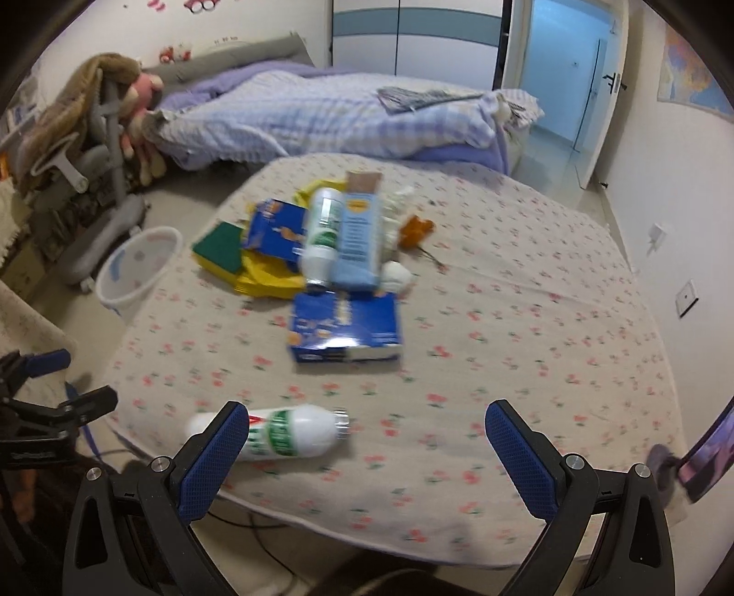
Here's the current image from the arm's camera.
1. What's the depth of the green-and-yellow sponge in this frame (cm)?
about 28.1 centimeters
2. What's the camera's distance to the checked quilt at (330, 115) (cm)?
about 54.5 centimeters
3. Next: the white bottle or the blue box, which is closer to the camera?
the white bottle
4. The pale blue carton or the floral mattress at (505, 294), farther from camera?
the floral mattress
